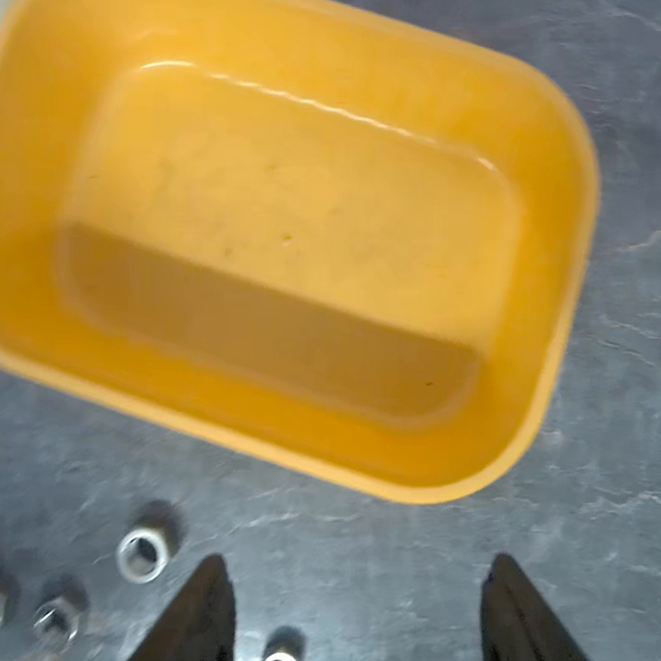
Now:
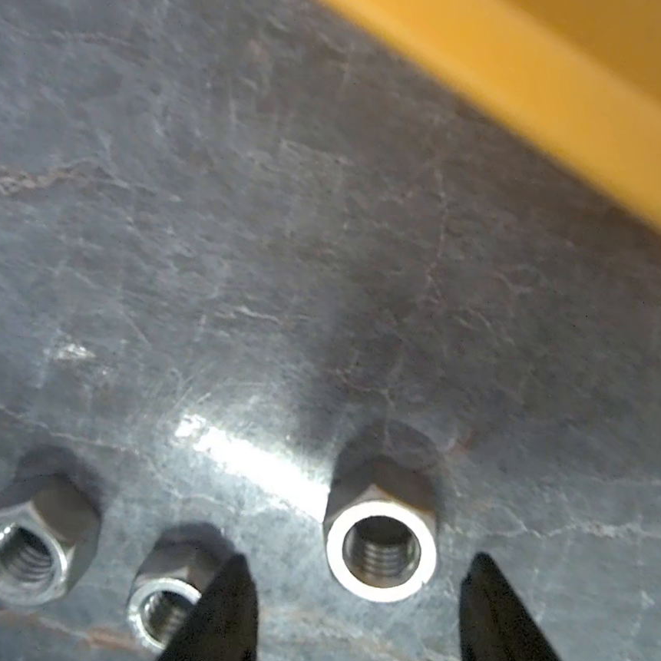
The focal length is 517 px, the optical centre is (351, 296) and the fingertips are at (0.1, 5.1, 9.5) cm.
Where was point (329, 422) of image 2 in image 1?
[121, 505]
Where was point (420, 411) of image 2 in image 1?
[158, 488]
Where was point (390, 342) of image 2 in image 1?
[139, 461]
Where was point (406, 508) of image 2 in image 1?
[150, 533]
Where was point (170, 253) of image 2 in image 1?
[42, 446]
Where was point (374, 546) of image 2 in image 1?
[140, 558]
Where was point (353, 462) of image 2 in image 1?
[134, 520]
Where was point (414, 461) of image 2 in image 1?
[161, 513]
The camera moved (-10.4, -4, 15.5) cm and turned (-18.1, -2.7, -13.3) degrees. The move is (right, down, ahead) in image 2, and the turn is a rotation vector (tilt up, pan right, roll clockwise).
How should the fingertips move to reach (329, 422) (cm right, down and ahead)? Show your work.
Same point in image 1: (121, 505)
Lens distortion: small
With the camera's turn undone = (121, 505) rotated by (18.1, 2.7, 13.3) degrees = (141, 280)
Shift in x = 141 − 329 = -188 px
Pixels from centre = 141 − 351 = -210 px
Depth = (focal length × move right − pixels from centre × move ahead) / shift = (517 × (-10.4) − (-210) × 15.5) / (-188) = (-5376.8 − (-3255)) / (-188) = -2121.8 / (-188) = 11.3 cm
Right of the camera ≈ -0.5 cm
Down from the camera ≈ 2.6 cm
Offset = (right, down, depth) − fingertips = (-0.5, 2.6, 11.3) − (0.1, 5.1, 9.5) = (-0.6, -2.5, 1.8) cm
If I closed now, would that point be between the fingertips? no
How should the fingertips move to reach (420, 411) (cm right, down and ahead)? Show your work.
Same point in image 1: (158, 488)
Lens distortion: small
With the camera's turn undone = (158, 488) rotated by (18.1, 2.7, 13.3) degrees = (176, 274)
Shift in x = 176 − 420 = -244 px
Pixels from centre = 176 − 351 = -175 px
Depth = (focal length × move right − pixels from centre × move ahead) / shift = (517 × (-10.4) − (-175) × 15.5) / (-244) = (-5376.8 − (-2712.5)) / (-244) = -2664.3 / (-244) = 10.9 cm
Right of the camera = (x − centre x) × depth / focal length = (420 − 351) × 10.9 / 517 = 1.5 cm
Down from the camera = (y − centre y) × depth / focal length = (411 − 296) × 10.9 / 517 = 2.4 cm
Offset = (right, down, depth) − fingertips = (1.5, 2.4, 10.9) − (0.1, 5.1, 9.5) = (1.4, -2.7, 1.4) cm
If I closed now, would that point be between the fingertips? no
